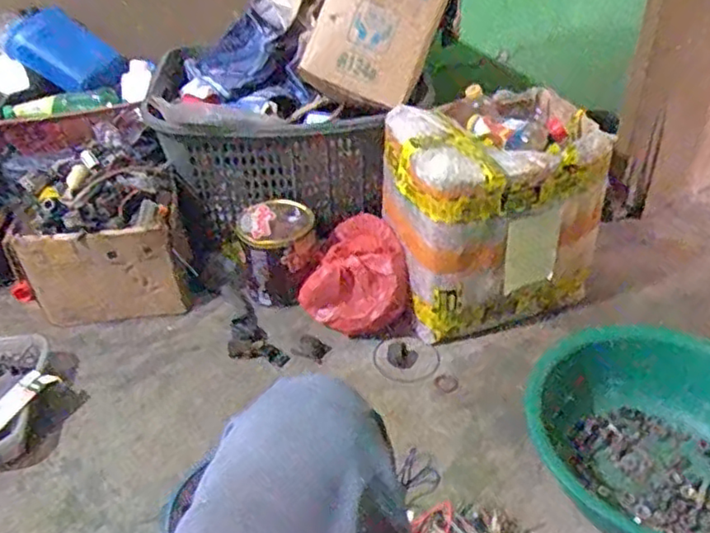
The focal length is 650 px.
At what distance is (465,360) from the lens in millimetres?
1108

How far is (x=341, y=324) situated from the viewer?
3.695ft

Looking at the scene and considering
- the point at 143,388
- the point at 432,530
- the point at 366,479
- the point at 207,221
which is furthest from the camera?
the point at 207,221

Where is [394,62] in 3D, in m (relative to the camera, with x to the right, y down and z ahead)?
(0.067, -0.346, 1.100)

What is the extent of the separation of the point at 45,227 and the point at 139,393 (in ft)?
1.07

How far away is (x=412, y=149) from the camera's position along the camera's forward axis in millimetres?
1030

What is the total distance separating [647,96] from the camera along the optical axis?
127.7cm

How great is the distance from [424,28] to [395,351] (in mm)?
545

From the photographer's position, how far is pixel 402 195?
3.520 feet

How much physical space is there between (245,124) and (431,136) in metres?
0.32

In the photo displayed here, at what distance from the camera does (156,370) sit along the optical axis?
1.12m

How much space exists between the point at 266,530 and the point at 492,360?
0.78 m

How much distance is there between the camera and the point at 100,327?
117.7 cm

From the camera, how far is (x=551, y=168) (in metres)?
0.99

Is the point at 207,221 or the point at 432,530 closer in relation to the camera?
the point at 432,530

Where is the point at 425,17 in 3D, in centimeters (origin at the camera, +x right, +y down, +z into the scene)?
(11.5, -41.0, 107.0)

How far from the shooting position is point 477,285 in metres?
1.06

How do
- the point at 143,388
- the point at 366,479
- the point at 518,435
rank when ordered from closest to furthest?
the point at 366,479 → the point at 518,435 → the point at 143,388

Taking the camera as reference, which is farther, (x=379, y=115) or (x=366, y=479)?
(x=379, y=115)

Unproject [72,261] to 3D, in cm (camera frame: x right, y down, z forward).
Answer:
(-48.7, -0.9, 110.5)

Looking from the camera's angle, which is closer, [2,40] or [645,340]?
[645,340]

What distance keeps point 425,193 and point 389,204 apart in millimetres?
156

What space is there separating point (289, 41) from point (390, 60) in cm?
28.5
